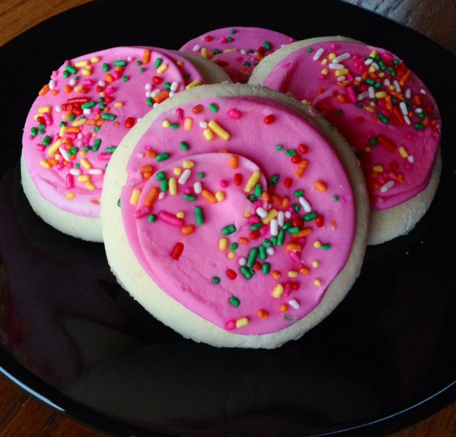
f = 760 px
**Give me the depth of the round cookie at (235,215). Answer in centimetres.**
Estimated at 18.7 cm.

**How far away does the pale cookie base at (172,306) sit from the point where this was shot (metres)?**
0.188 m.

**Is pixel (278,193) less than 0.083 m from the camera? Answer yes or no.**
no

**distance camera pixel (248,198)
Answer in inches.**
7.4 in.

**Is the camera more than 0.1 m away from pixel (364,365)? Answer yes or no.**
yes

